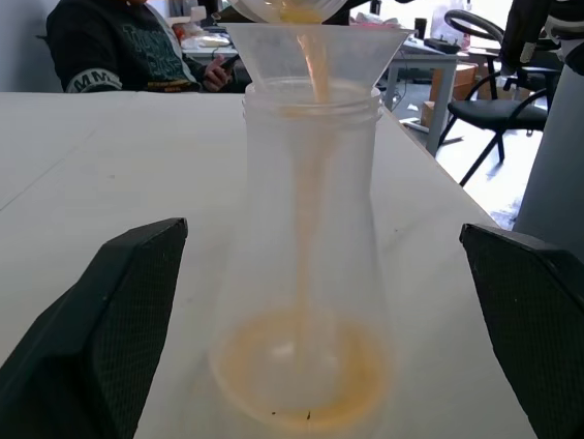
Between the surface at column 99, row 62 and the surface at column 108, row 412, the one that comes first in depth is the surface at column 108, row 412.
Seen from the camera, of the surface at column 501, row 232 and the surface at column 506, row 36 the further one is the surface at column 506, row 36.
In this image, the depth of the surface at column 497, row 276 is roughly 0.085 meters.
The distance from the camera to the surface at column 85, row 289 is 0.064 meters.
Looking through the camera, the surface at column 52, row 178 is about 0.379 meters away.
